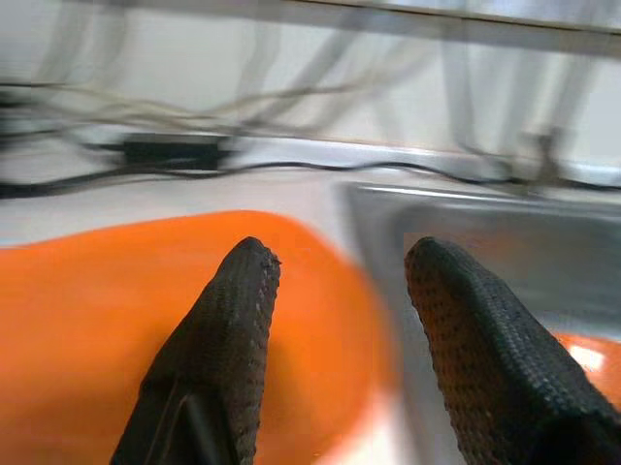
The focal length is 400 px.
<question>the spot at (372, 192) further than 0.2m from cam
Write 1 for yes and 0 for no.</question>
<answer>1</answer>
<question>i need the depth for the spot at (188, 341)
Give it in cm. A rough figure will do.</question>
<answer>~6cm</answer>
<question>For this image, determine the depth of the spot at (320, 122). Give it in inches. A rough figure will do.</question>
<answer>~21in</answer>
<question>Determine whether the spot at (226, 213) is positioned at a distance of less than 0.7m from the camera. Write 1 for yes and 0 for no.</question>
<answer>1</answer>
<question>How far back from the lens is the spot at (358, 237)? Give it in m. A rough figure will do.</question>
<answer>~0.36m</answer>
